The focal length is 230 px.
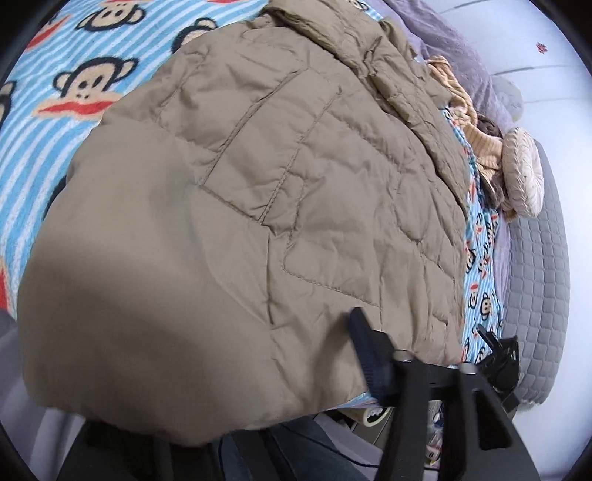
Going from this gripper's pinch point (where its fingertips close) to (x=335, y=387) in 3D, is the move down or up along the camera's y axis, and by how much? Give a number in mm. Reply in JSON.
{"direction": "down", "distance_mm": 43}

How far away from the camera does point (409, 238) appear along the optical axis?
0.652ft

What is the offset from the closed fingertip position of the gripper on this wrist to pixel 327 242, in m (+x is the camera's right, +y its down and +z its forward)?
(0.018, -0.041, 0.005)

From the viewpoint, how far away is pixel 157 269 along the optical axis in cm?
6.8

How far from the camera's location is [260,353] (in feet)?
0.319

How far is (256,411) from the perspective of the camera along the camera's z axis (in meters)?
0.084

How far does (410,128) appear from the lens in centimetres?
25.7

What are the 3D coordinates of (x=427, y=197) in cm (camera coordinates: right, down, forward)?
(14.6, -6.3, 22.4)

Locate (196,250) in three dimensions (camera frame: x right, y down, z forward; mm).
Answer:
(-43, -1, 89)

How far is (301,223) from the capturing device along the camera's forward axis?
5.00 inches

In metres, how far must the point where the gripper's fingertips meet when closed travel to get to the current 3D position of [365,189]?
0.101

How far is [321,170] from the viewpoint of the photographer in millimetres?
138

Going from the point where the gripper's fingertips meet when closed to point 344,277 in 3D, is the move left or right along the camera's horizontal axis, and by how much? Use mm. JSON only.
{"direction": "right", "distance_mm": 29}

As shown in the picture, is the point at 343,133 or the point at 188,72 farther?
the point at 343,133

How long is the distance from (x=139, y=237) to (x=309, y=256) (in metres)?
0.088

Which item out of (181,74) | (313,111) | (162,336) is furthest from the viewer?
(313,111)

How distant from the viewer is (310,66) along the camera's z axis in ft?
0.486

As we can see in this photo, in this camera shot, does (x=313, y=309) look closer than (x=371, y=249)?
Yes

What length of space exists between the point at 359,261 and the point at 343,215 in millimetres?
32

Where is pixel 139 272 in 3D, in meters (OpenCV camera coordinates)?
(-0.053, 0.007, 0.063)

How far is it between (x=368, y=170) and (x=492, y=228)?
75.2 centimetres

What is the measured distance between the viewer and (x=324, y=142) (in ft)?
0.465

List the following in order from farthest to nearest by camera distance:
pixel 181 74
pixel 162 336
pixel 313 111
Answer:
pixel 313 111, pixel 181 74, pixel 162 336

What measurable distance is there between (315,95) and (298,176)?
76mm

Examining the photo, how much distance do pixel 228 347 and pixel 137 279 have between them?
0.044m

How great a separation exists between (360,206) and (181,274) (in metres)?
0.124

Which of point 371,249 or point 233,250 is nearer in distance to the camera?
point 233,250
